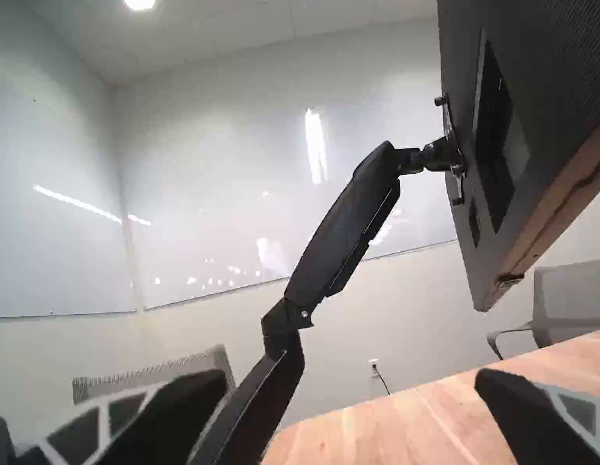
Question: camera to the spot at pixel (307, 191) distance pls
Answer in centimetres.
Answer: 280.3cm

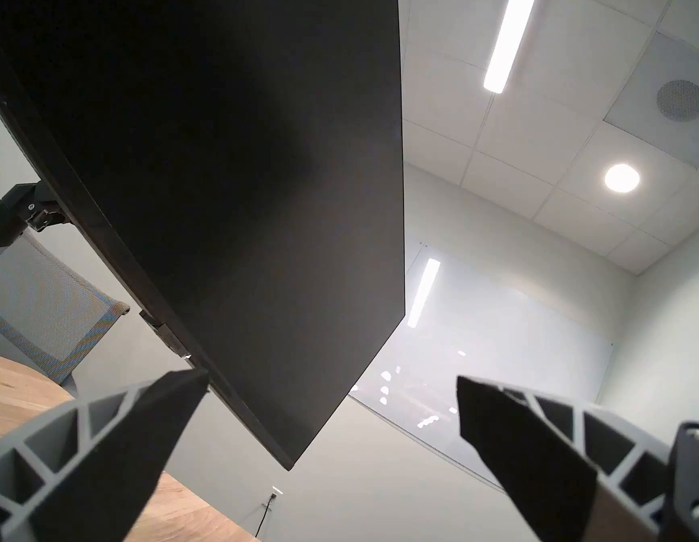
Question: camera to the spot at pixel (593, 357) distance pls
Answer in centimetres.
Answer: 250.3cm

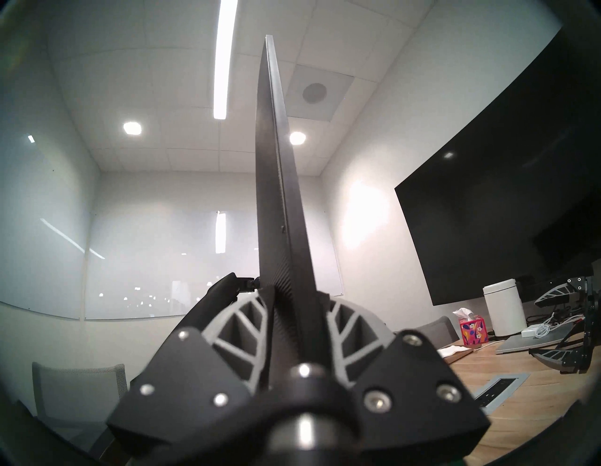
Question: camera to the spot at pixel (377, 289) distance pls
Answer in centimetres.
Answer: 229.4cm

